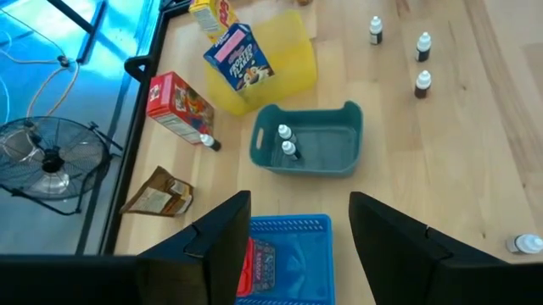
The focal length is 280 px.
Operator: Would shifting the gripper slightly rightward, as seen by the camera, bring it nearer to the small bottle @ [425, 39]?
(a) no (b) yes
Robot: (b)
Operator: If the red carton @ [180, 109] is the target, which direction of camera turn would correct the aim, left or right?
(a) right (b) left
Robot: (b)
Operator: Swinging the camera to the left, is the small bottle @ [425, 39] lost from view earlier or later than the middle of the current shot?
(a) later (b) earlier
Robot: (b)
